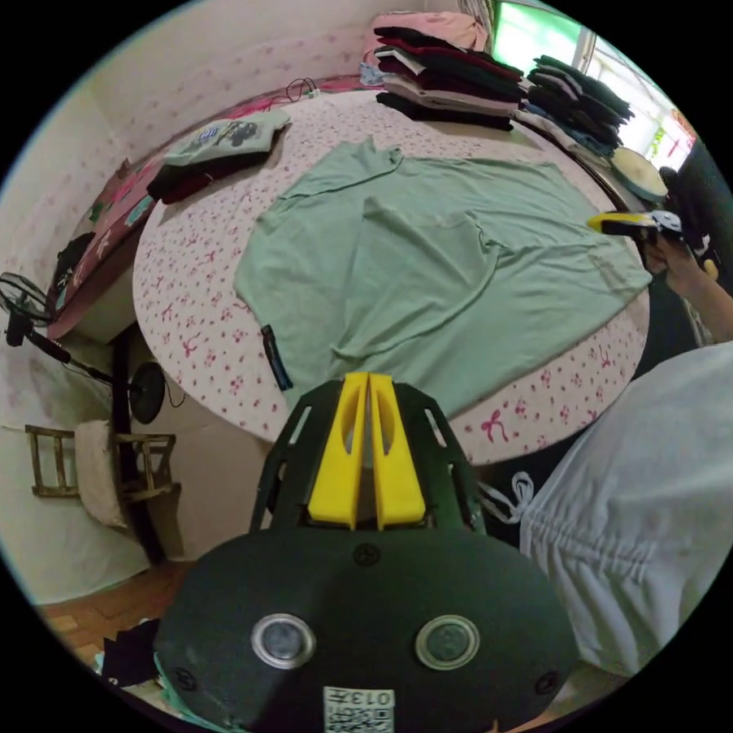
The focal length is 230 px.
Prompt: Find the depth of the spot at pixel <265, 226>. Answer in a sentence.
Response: Its depth is about 11.8 inches.

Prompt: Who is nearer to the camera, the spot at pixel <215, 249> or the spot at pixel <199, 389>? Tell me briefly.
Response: Looks like the spot at pixel <199, 389>.

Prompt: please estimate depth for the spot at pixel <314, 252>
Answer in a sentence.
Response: Its depth is about 11.0 inches.

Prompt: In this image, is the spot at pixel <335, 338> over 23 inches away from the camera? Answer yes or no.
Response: no

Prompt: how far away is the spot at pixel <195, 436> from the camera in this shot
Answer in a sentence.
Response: I'd say 42.8 inches.

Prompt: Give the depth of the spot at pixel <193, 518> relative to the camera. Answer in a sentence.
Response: That's 37.7 inches.

